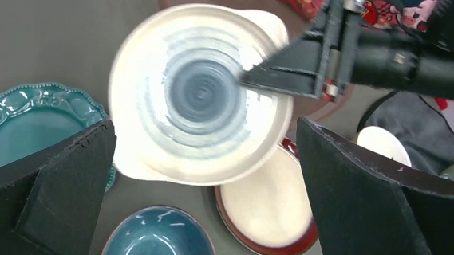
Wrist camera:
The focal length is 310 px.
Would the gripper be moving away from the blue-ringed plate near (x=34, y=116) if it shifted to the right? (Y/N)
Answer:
Y
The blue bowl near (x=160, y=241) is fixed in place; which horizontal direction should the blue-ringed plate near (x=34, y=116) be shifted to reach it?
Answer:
right
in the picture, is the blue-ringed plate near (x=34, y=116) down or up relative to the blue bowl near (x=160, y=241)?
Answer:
up
